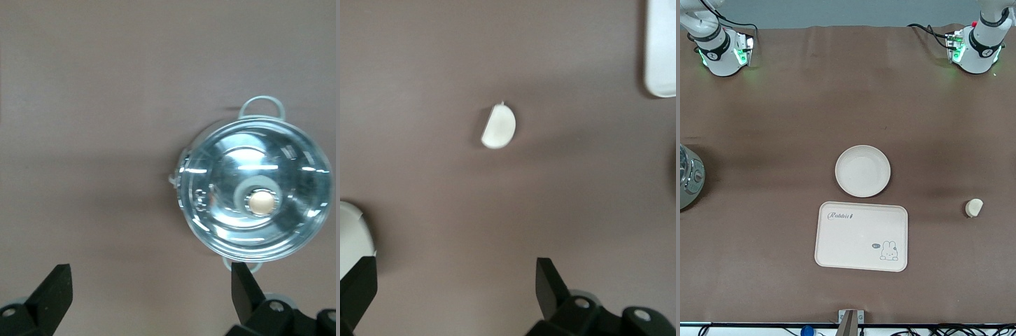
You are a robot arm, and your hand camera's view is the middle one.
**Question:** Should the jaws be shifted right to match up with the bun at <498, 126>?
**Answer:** yes

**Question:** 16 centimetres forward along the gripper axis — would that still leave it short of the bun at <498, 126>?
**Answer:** yes

